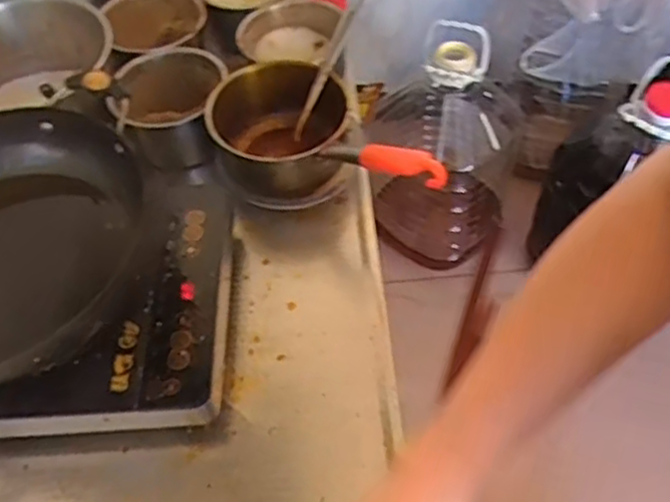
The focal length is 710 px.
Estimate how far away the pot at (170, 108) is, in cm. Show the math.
Endpoints: (171, 48), (170, 169)
True span ~ 16.1 cm
Span in the image = sqrt((171 - 170)**2 + (169 - 48)**2) = 121 px
Depth = focal length * true span / span in the image = 710 * 16.1 / 121 = 94.5 cm
